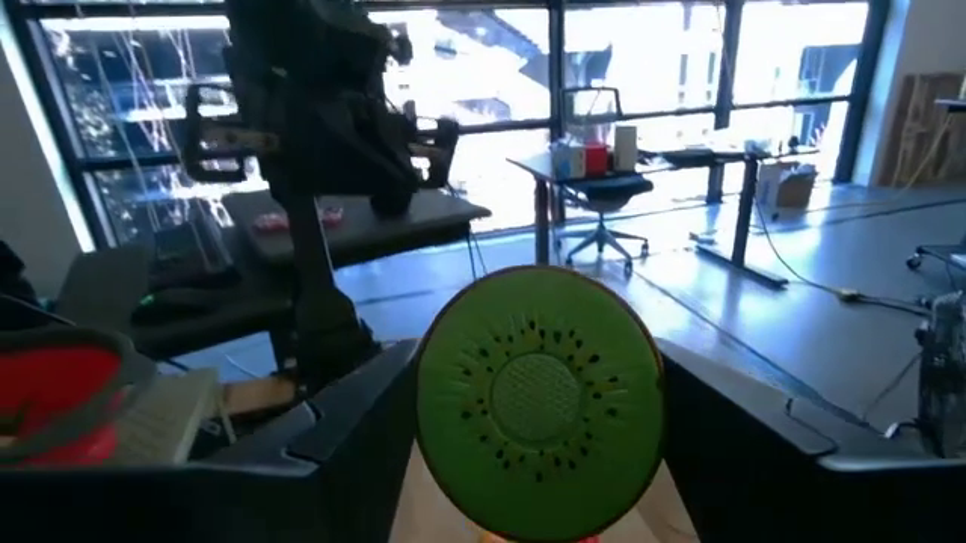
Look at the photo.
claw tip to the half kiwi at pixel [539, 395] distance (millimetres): 20
